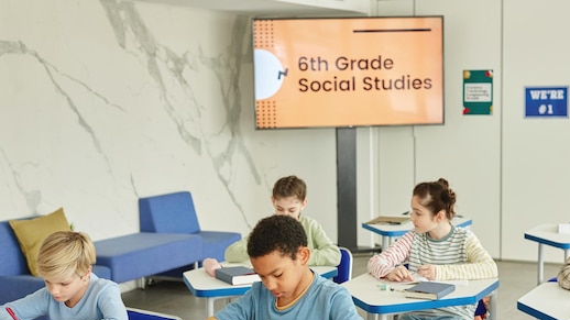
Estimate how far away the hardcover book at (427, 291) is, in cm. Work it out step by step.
Edges: (406, 288), (453, 291)
Actual size ≈ 21.9 cm
Size in pixels = √((453 - 406)² + (291 - 288)²) = 47 px
Focal length ≈ 870 px
Distance from the camera = focal length × actual size / size in pixels = 870 × 21.9 / 47 = 405.4 cm
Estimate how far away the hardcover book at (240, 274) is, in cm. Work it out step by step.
Edges: (215, 277), (257, 274)
Actual size ≈ 21.7 cm
Size in pixels = √((257 - 215)² + (277 - 274)²) = 42 px
Distance from the camera = focal length × actual size / size in pixels = 870 × 21.7 / 42 = 449.5 cm
